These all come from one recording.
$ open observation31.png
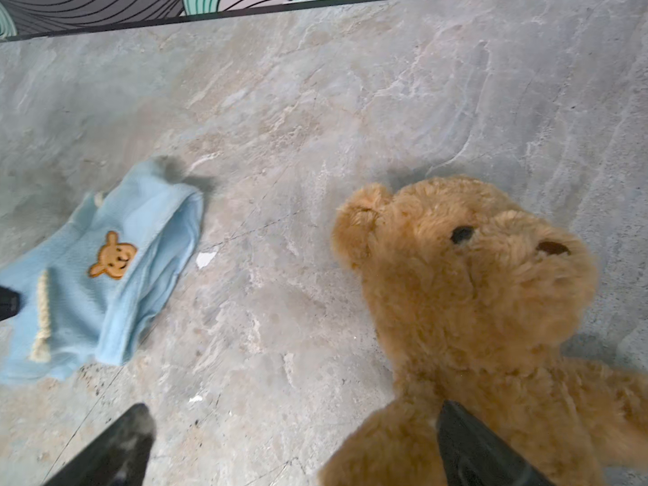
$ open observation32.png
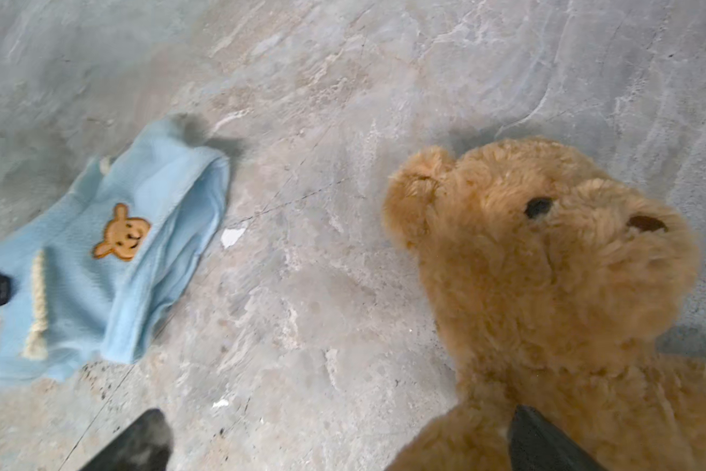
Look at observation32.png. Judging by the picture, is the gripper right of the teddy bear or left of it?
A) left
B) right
A)
